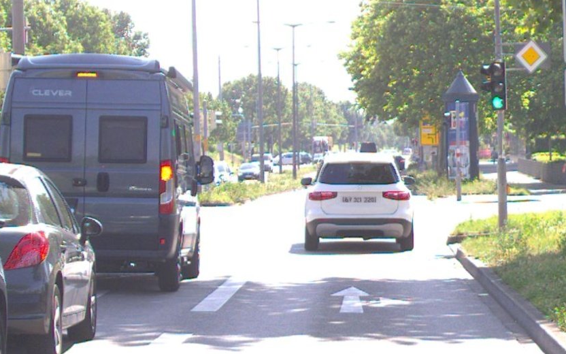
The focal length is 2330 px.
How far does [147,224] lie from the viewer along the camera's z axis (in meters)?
26.2

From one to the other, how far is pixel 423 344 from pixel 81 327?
10.9ft

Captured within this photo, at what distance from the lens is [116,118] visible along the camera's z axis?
86.4ft

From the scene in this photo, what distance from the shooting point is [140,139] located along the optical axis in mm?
26311

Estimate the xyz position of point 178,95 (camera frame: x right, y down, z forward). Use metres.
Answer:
(-1.17, -0.91, 26.31)

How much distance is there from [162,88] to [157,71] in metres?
0.22

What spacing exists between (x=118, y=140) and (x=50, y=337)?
31.9 feet

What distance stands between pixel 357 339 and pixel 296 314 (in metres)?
3.45

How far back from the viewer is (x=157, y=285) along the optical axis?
2794cm

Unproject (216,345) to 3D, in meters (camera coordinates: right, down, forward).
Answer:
(-0.54, 1.37, 19.08)

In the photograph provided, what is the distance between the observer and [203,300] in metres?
25.2

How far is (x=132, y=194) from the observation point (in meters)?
26.2

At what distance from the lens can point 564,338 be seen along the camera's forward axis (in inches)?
742

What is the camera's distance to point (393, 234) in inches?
1502

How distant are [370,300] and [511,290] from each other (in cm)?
179

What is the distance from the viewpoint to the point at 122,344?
1904 centimetres

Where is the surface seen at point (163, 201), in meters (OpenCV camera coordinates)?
(-1.33, 0.28, 26.20)
